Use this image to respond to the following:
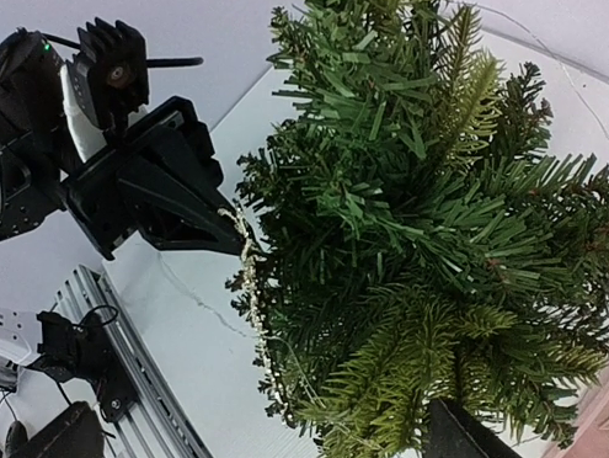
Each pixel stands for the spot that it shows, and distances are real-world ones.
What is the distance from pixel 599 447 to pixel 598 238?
0.335 metres

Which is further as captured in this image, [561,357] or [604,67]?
[604,67]

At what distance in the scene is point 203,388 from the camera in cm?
52.7

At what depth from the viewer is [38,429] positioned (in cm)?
61.1

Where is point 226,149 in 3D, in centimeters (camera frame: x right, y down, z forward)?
(-12.9, -13.2, 68.9)

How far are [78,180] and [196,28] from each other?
48.7cm

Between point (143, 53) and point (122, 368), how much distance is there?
1.762 feet

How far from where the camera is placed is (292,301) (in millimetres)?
191

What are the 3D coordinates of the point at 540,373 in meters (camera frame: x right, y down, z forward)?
(0.083, 0.050, 0.126)

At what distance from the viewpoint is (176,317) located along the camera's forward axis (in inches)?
23.34

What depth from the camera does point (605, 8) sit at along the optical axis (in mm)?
374

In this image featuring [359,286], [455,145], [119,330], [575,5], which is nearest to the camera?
[455,145]

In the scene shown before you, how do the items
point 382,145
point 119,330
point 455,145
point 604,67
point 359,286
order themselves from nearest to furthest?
1. point 382,145
2. point 455,145
3. point 359,286
4. point 604,67
5. point 119,330

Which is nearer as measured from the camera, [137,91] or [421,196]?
[421,196]

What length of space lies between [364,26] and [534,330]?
127 mm

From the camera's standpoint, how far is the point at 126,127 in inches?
8.71

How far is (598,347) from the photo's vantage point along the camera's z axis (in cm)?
14.2

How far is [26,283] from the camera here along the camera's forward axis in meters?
0.639

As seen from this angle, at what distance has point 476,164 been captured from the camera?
16.0 cm

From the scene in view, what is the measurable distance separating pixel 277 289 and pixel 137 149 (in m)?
0.113

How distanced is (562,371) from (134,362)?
0.594m

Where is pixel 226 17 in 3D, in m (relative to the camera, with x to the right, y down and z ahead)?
(-0.121, -0.344, 0.623)

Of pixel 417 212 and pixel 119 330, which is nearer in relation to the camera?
pixel 417 212
